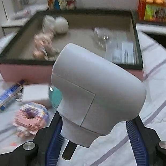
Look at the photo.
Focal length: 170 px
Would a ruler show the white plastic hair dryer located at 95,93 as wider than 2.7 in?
No
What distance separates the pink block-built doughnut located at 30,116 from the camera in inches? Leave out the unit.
9
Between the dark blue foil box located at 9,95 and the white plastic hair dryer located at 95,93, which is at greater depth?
dark blue foil box
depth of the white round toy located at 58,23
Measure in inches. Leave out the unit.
16
